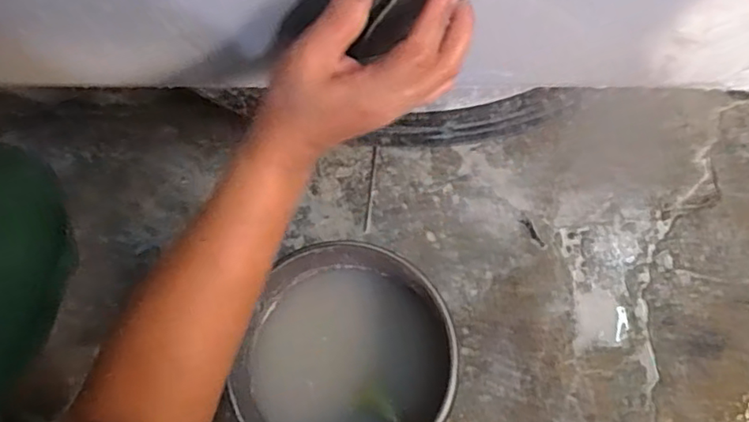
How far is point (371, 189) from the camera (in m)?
0.88
